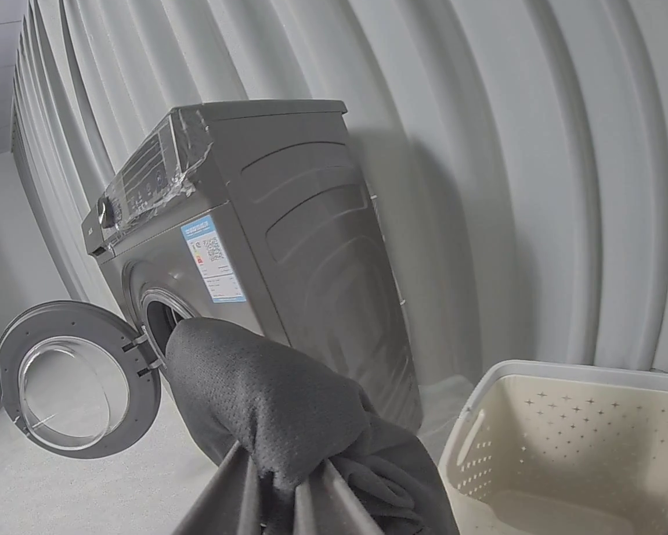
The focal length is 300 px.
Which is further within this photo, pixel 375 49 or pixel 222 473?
pixel 375 49

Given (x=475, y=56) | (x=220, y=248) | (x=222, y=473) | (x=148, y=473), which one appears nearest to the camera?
(x=222, y=473)

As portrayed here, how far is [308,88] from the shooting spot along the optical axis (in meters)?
0.776

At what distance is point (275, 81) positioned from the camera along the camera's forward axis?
0.762 metres

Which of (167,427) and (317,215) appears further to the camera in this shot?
(167,427)

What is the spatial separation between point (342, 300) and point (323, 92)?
1.733 feet

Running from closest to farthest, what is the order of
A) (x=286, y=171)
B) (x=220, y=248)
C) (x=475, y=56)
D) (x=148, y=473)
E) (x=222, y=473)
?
(x=222, y=473), (x=220, y=248), (x=286, y=171), (x=475, y=56), (x=148, y=473)

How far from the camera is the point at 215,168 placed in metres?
0.314

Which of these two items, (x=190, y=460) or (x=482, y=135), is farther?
(x=190, y=460)

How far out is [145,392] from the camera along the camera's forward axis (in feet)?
2.106

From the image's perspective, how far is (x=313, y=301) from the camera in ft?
1.419

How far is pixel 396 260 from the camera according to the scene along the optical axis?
797 millimetres

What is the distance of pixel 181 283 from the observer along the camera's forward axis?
0.411 m

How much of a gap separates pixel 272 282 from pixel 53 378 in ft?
2.271

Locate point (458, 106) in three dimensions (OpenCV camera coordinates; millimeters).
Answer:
(276, -340, 599)

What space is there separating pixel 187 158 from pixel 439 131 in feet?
1.772

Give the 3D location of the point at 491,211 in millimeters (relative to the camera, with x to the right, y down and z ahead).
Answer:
(366, -129, 674)

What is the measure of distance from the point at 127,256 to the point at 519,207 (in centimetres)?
86.0

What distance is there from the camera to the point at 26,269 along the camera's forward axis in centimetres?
269.3

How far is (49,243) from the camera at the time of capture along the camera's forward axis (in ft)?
9.218

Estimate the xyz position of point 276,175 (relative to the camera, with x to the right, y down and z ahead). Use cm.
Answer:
(-7.5, -12.7, 39.8)

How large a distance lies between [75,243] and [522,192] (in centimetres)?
235.4

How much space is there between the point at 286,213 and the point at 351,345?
0.250 m
